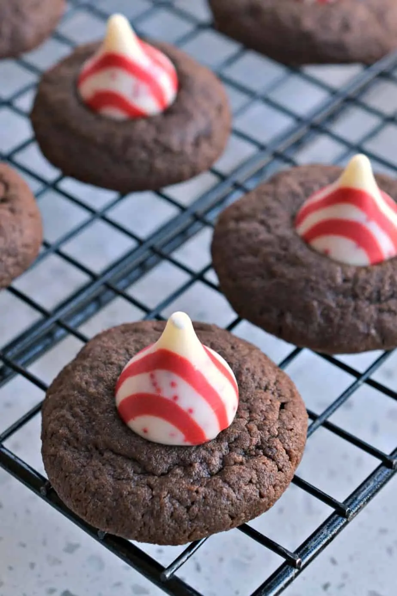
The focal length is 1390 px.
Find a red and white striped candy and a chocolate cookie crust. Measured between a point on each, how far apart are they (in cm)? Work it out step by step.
Red and white striped candy: pixel (178, 389), depth ≈ 25.8 cm
Chocolate cookie crust: pixel (163, 471), depth ≈ 25.7 cm
Offset in the image plane ≈ 1.6 cm
Depth offset = 25.8 − 25.7 = 0.1 cm
Straight-line distance = √(offset in the image plane² + depth offset²) = √(1.6² + 0.1²) = 1.6 cm
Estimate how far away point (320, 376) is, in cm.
31.9
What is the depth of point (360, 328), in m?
0.288
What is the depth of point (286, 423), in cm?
26.7
